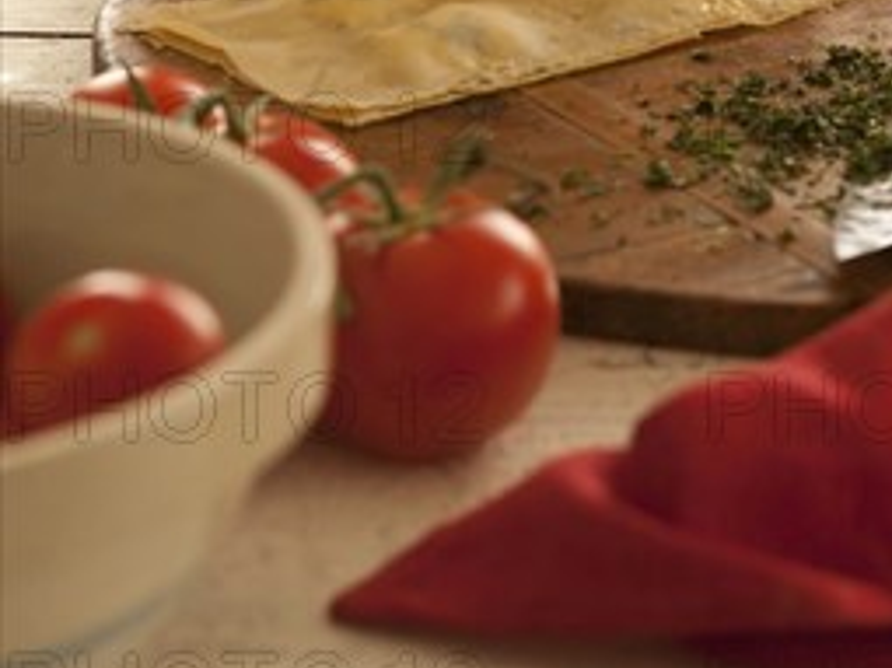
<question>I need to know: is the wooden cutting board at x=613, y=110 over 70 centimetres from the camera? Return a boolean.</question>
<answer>True</answer>
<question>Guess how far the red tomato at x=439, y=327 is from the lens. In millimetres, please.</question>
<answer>1232 millimetres.</answer>
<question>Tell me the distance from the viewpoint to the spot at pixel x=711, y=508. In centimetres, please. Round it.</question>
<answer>118 centimetres.</answer>
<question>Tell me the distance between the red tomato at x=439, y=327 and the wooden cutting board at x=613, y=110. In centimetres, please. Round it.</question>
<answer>27 centimetres.</answer>
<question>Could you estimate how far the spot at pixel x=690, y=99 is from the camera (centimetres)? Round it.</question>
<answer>150 centimetres.</answer>
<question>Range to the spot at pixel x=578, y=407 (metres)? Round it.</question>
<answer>1.30 metres.</answer>
